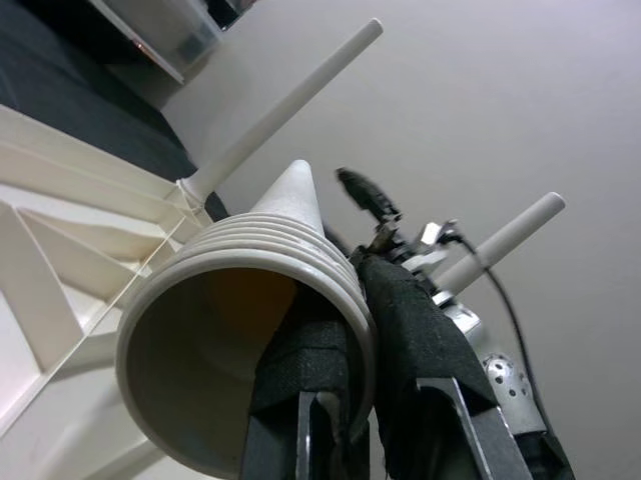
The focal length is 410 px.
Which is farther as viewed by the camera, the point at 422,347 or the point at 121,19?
the point at 121,19

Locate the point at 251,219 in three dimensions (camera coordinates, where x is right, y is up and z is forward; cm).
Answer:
(-1.5, 0.5, 8.4)

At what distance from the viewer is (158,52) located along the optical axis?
33.18 inches

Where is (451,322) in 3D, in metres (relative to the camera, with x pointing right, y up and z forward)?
(0.022, -0.014, 0.070)

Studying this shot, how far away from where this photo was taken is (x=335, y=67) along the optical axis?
0.57m

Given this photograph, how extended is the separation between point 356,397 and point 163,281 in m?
0.04

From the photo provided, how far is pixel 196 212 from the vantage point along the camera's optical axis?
0.55m

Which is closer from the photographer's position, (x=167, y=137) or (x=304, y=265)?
(x=304, y=265)

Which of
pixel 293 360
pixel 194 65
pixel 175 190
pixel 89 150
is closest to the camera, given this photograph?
pixel 293 360

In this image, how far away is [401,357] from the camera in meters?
0.06

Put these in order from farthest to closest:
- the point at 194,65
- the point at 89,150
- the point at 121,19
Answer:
the point at 194,65, the point at 121,19, the point at 89,150

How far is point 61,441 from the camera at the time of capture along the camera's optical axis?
0.20 m

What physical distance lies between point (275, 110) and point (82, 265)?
0.36 metres

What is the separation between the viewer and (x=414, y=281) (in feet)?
0.27

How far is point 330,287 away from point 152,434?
1.74 inches

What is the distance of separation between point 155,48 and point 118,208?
0.58m

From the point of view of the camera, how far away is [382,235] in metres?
0.35

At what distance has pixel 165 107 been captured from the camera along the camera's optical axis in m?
0.95

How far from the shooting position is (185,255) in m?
0.07

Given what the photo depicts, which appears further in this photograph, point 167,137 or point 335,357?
point 167,137

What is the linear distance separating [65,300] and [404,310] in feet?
0.80

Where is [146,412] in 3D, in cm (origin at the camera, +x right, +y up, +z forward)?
(-3.3, -3.2, 7.7)
